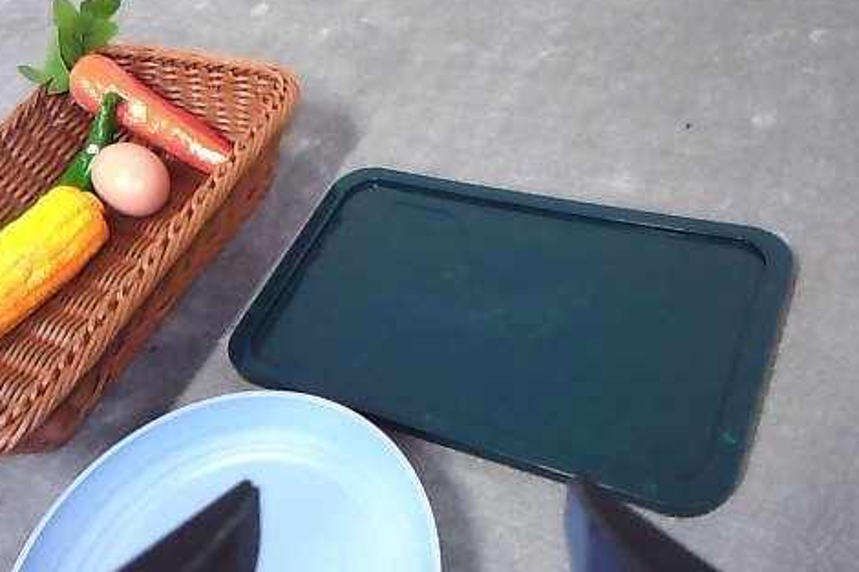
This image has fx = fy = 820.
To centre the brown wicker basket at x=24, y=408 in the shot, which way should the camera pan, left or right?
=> left
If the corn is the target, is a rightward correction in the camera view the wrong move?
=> yes
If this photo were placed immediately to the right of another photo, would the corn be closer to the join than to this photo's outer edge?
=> yes
